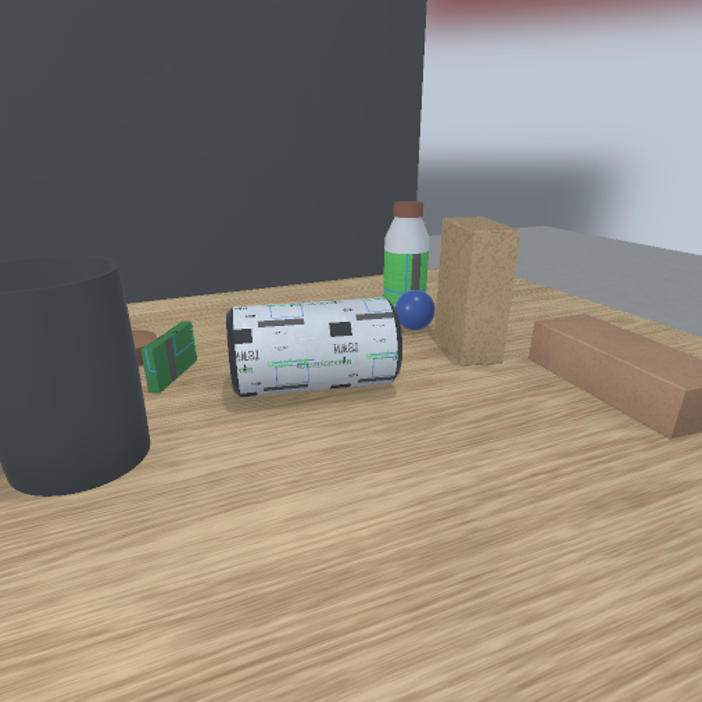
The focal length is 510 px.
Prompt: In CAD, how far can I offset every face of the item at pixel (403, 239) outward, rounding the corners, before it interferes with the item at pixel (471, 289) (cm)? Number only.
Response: 5.2

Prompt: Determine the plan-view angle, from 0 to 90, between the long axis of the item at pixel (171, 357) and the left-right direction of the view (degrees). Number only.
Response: 80

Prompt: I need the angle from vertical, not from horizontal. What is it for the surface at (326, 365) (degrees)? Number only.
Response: 4

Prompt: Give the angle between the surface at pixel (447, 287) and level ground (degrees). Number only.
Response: 90

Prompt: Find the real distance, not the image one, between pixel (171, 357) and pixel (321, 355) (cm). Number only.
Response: 12.9

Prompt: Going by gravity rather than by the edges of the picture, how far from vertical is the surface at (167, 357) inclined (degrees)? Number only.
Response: 0

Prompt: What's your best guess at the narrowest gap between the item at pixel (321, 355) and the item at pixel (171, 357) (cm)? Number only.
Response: 4.5

